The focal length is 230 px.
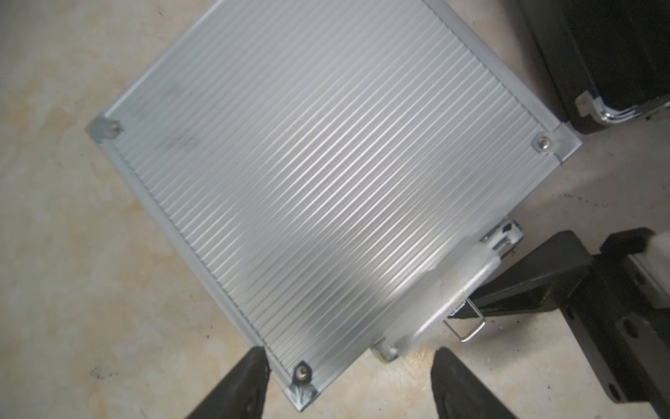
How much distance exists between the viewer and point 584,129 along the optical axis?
158mm

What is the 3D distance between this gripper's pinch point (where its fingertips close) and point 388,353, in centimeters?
3.6

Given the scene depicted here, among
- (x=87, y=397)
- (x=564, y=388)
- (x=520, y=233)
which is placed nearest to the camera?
(x=520, y=233)

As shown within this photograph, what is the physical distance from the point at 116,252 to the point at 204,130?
15.1 cm

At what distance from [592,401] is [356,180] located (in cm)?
23.1

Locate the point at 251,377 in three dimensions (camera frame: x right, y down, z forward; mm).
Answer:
(-30, 48, 77)

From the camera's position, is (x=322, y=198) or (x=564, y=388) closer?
(x=322, y=198)

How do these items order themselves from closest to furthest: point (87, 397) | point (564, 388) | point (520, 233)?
point (520, 233), point (564, 388), point (87, 397)

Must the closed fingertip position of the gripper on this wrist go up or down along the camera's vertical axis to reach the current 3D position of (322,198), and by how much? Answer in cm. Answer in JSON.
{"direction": "up", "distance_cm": 6.3}

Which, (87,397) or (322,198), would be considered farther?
(87,397)

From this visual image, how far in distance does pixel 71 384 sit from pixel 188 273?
0.132m

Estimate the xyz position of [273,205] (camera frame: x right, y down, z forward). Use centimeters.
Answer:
(-3.8, -0.8, 12.9)

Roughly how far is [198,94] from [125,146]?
0.164ft

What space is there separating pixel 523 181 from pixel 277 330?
0.481ft

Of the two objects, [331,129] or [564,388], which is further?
[564,388]

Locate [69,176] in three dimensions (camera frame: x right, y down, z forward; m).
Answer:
(-0.238, -0.038, 0.204)

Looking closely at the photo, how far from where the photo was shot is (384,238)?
0.123 metres

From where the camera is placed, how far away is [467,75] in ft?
0.408

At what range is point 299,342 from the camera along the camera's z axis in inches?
4.86

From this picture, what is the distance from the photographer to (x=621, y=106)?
14.6 cm

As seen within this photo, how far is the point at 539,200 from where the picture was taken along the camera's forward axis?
0.592 feet

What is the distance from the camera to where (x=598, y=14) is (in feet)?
0.496

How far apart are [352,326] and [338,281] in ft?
0.074

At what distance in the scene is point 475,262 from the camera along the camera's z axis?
117 millimetres

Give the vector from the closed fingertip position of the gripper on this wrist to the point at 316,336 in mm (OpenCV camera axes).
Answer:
(-14, 5, 28)

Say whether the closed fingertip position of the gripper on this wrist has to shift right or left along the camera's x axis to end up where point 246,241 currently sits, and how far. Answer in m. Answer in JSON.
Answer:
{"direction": "left", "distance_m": 0.053}

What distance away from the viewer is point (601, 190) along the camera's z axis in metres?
0.178
